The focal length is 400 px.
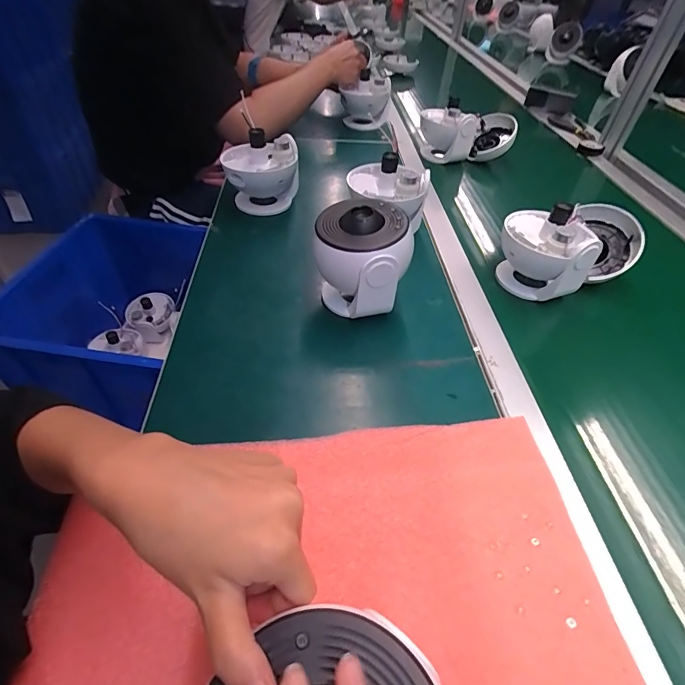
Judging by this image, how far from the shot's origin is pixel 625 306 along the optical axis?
56.0 cm

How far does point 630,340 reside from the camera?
0.56m

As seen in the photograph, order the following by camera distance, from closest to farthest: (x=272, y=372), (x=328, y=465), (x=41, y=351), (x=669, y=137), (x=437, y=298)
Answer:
(x=328, y=465), (x=272, y=372), (x=437, y=298), (x=41, y=351), (x=669, y=137)

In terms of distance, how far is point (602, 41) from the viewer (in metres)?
1.59

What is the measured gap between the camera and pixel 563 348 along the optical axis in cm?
57.9

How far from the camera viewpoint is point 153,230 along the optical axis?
0.96 m

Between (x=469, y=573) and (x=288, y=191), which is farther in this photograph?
(x=288, y=191)

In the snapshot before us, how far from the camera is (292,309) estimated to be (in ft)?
1.67

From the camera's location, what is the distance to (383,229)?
446mm

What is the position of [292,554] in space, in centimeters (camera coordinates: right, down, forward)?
(-2.3, 9.8, 18.8)

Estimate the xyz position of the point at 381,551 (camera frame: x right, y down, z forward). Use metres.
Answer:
(0.029, 0.157, 0.305)

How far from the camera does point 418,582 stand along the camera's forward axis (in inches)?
11.47

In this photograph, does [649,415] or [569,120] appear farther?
[569,120]

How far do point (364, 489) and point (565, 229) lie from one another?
38.7 cm

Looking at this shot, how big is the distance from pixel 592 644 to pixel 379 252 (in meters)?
0.36

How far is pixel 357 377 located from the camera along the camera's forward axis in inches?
17.67

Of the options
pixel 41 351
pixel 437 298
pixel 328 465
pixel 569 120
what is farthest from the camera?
pixel 569 120

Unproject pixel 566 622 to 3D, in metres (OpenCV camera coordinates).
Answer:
(0.154, 0.193, 0.279)

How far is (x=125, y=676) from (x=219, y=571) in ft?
0.48

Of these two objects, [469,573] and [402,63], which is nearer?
[469,573]

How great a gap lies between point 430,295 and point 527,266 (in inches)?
5.12

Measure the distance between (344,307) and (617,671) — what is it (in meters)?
0.40

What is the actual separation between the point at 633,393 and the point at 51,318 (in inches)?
41.76
